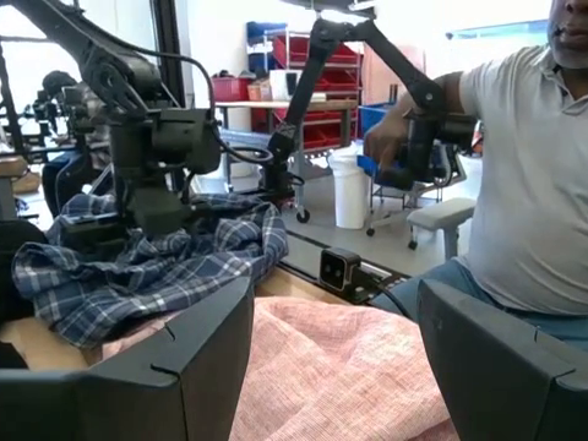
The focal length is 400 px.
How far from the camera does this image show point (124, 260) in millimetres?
458

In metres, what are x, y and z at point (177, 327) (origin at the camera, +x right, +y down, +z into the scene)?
(-0.022, 0.020, 0.073)

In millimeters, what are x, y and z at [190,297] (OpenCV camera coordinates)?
(-97, 72, 372)

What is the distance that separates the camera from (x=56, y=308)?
15.18 inches

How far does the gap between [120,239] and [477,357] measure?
464mm

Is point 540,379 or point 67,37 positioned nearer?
point 540,379

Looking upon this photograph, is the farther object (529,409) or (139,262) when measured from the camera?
(139,262)

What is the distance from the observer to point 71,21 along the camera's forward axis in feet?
1.36

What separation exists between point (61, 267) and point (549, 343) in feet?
1.45

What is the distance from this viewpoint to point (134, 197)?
0.45 metres

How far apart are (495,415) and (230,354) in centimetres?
5.1

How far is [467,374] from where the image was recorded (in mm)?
77

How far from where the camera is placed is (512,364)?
0.06 metres

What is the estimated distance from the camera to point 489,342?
2.75 inches

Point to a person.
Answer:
(566, 184)

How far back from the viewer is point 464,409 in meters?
0.08

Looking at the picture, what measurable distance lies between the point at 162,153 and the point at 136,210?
6.9cm

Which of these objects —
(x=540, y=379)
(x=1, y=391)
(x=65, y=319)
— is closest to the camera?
(x=1, y=391)
